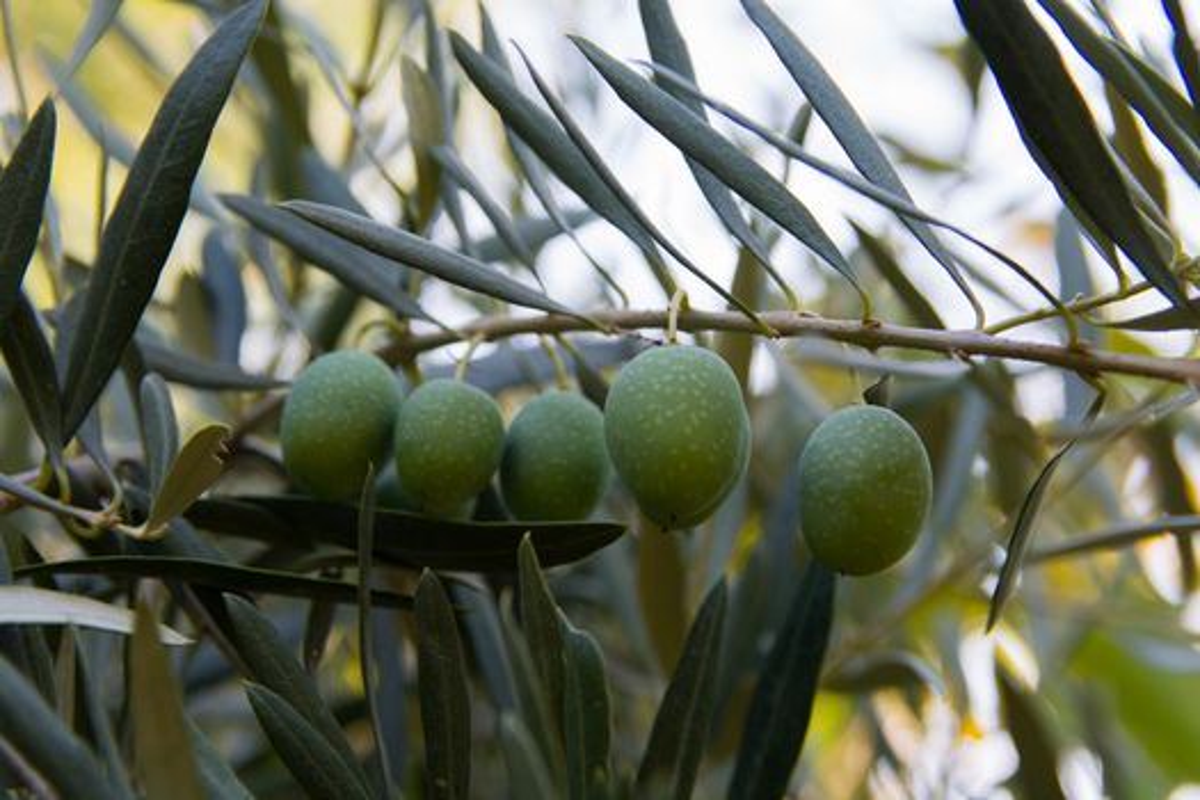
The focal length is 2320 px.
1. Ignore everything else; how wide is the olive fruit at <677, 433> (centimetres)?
2 centimetres
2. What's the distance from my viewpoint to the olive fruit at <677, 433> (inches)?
12 inches
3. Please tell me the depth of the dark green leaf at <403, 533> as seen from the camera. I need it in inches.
13 inches
